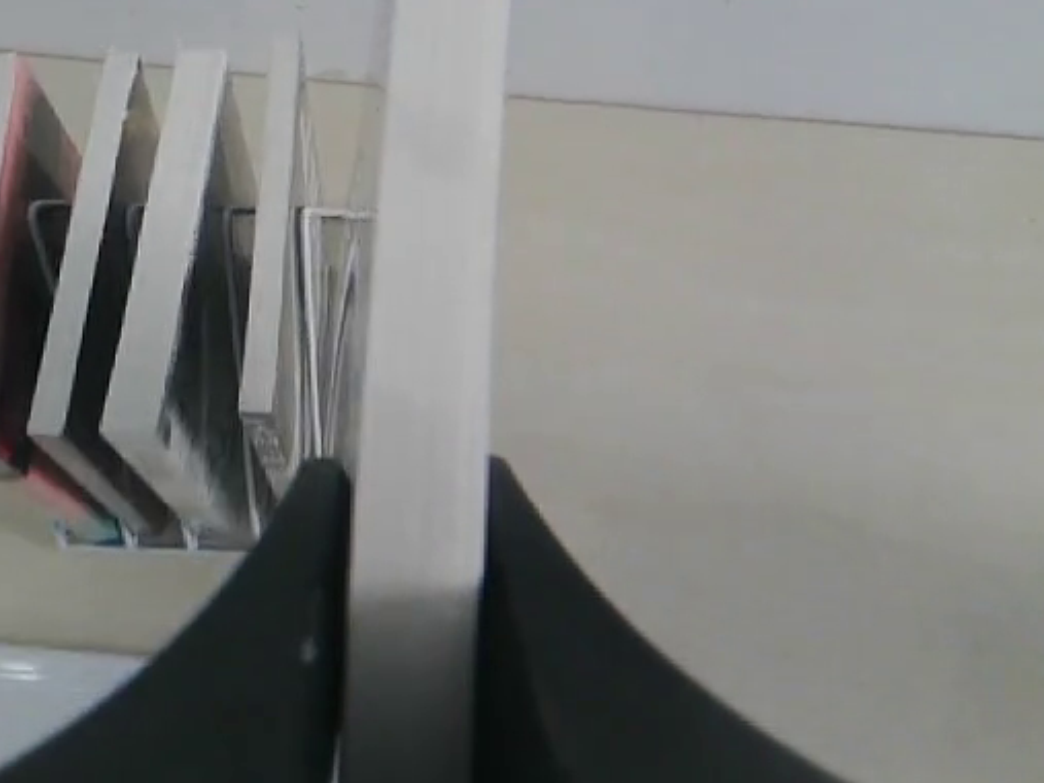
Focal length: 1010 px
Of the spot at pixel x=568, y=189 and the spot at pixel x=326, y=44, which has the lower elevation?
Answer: The spot at pixel x=568, y=189
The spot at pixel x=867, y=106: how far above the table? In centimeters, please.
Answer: 1.8 cm
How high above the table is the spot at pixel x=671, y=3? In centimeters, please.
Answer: 9.6 cm
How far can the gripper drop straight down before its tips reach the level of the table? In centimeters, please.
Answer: 38.9 cm
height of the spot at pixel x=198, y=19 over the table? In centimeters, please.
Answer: 5.1 cm
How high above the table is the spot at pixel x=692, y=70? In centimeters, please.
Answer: 4.1 cm
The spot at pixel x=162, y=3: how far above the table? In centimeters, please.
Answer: 6.3 cm
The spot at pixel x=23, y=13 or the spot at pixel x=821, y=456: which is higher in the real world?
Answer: The spot at pixel x=23, y=13
